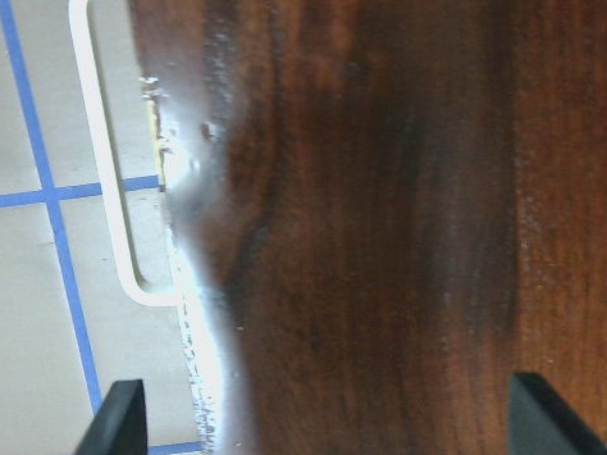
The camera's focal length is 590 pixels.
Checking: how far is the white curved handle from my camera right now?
12.3 in

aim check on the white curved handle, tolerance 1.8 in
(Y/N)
N

